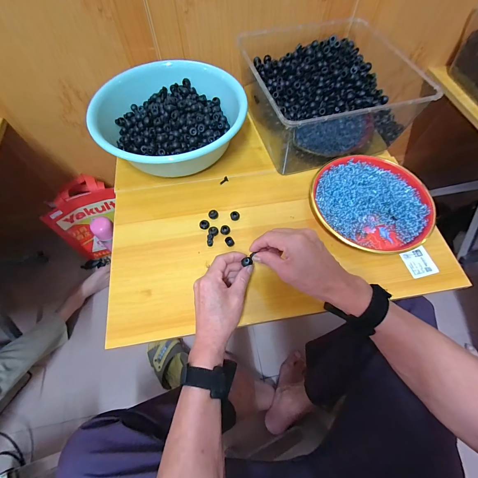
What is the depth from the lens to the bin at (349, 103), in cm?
55.5
